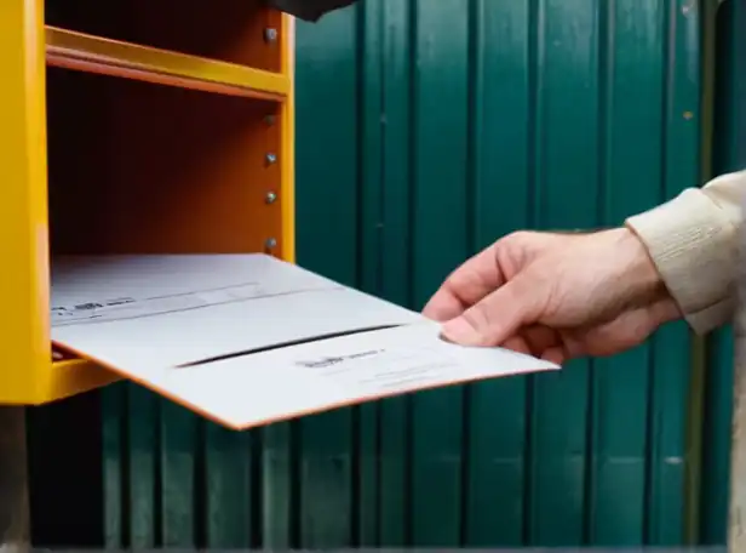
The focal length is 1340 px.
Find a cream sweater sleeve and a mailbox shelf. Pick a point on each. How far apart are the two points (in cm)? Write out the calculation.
Cream sweater sleeve: pixel (698, 248), depth ≈ 87.1 cm
Mailbox shelf: pixel (159, 67), depth ≈ 84.2 cm
Offset in the image plane ≈ 36.3 cm
Depth offset = 87.1 - 84.2 = 2.9 cm
Total distance = √(offset in the image plane² + depth offset²) = √(36.3² + 2.9²) = 36.4 cm
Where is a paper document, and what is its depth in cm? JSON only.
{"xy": [254, 337], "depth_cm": 81.1}
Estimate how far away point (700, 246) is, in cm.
86.9
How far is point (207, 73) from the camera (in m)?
0.893
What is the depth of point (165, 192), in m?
1.042
